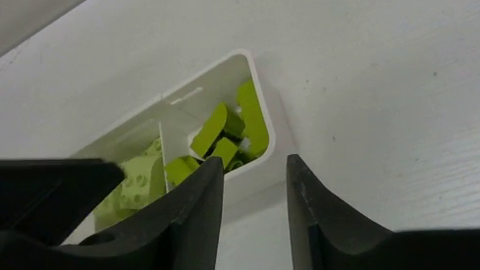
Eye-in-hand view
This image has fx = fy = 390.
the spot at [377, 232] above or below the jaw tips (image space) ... below
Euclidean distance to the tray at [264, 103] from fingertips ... 124 mm
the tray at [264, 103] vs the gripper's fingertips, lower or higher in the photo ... higher
